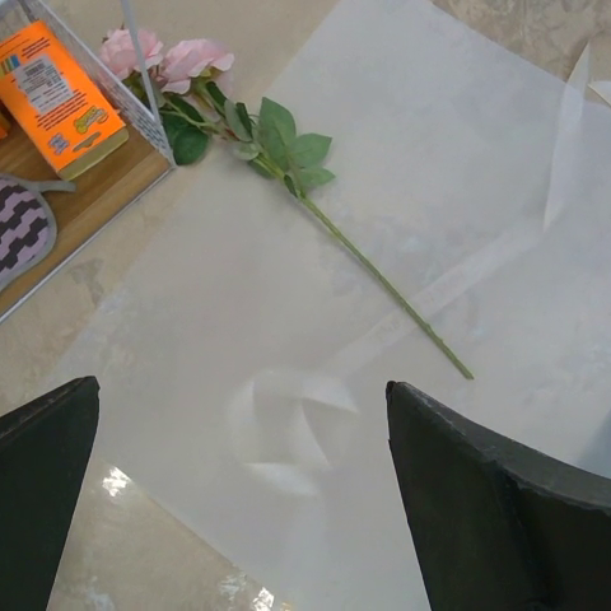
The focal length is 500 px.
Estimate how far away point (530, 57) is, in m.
0.52
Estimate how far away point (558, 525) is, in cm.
6.3
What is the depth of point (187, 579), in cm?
41.4
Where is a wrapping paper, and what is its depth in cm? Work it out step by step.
Location: (243, 353)
Endpoints: (217, 548), (562, 84)
Size in the image = √((562 - 217)² + (548 - 84)²) = 578 px
Physical size ≈ 56.7 cm
Distance from the camera = focal length × physical size / size in the image = 500 × 56.7 / 578 = 49.0 cm
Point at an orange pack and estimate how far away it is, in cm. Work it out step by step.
Location: (43, 85)
Endpoints: (8, 39), (99, 160)
Size in the image = √((99 - 8)² + (160 - 39)²) = 151 px
Physical size ≈ 12.6 cm
Distance from the camera = focal length × physical size / size in the image = 500 × 12.6 / 151 = 41.7 cm
